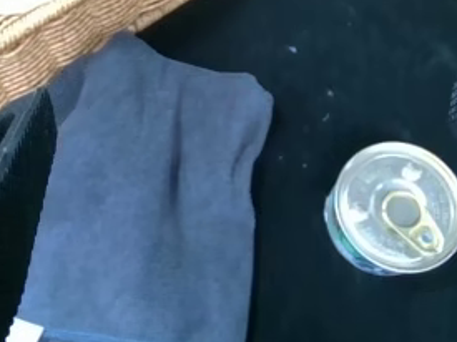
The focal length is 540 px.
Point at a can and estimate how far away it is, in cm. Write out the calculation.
Location: (394, 211)
Edges: (395, 143), (395, 274)
Size in pixels = 274 - 143 = 131 px
True size ≈ 6.6 cm
Distance = focal length × true size / size in pixels = 540 × 6.6 / 131 = 27.2 cm
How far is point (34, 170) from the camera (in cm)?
10.7
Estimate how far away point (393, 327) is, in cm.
27.8
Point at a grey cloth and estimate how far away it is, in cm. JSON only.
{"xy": [140, 274], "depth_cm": 26.9}
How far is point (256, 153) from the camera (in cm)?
30.6
